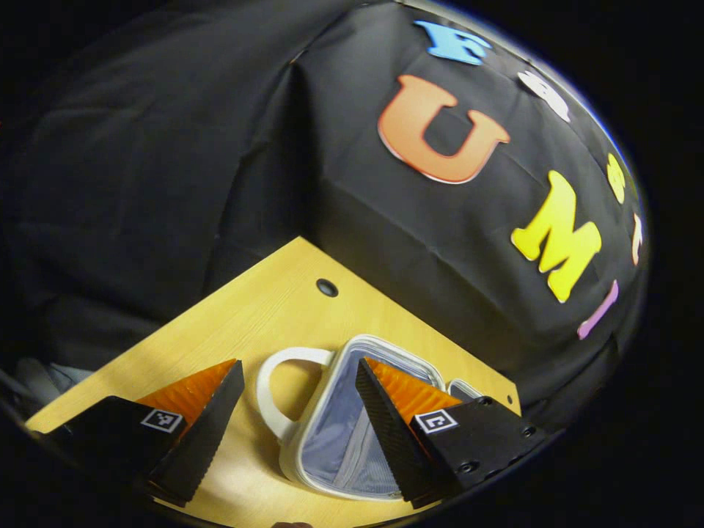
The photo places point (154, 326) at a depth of 49.9 cm.
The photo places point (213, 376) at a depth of 9.9 cm.
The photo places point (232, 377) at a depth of 10.7 cm.
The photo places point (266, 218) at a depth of 55.7 cm.
